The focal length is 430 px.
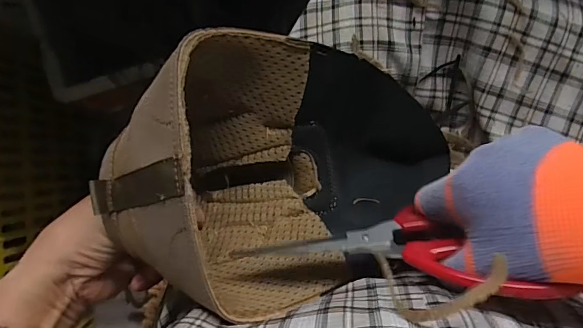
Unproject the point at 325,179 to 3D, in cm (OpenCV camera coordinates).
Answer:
(2.4, 1.1, 29.9)

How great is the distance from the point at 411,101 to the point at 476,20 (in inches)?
3.12

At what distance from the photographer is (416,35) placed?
322 mm

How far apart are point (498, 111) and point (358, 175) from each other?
0.122 meters

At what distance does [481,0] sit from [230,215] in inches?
9.38

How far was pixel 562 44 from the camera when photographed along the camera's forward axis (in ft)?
1.001

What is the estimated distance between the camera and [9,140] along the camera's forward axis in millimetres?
628

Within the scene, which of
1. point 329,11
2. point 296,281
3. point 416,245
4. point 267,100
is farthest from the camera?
point 329,11

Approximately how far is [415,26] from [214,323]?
25.0 centimetres

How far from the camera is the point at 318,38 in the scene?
31.5 centimetres

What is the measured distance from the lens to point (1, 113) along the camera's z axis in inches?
24.05

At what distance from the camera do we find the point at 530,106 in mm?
319

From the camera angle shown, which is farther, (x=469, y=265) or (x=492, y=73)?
(x=492, y=73)

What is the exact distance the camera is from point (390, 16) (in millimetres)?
314

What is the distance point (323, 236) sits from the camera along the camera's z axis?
10.90 inches

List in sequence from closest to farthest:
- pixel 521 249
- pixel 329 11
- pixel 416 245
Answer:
1. pixel 521 249
2. pixel 416 245
3. pixel 329 11

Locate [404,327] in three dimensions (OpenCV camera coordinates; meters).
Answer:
(0.047, 0.069, 0.174)

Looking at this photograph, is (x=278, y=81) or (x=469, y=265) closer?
(x=469, y=265)

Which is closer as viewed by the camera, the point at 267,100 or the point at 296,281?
the point at 296,281

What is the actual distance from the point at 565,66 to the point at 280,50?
0.709 ft

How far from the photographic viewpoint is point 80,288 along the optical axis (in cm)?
29.0

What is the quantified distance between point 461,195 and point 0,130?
2.040 ft

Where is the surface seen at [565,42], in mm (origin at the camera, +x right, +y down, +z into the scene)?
(205, -91, 305)
